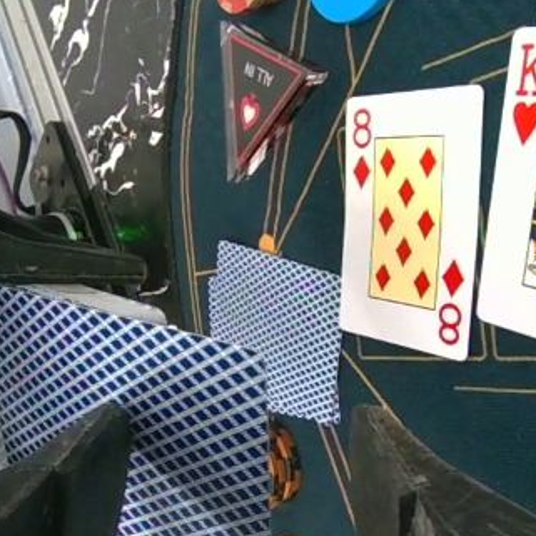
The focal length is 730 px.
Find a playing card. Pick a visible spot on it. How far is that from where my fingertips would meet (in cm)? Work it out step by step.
Where the fingertips would meet: at (235, 420), depth ~ 14.9 cm
Playing card: at (416, 127), depth ~ 24.4 cm
Ahead = object depth - fingertip depth = 24.4 - 14.9 = 9.5 cm
Right of the fingertips ~ 5.6 cm
Down from the fingertips ~ -8.7 cm
Distance = sqrt(ahead**2 + right**2 + down**2) = sqrt(9.5**2 + 5.6**2 + (-8.7)**2) = 14.0 cm
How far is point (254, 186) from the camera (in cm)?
32.5
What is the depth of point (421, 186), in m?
0.25
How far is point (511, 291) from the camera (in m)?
0.22
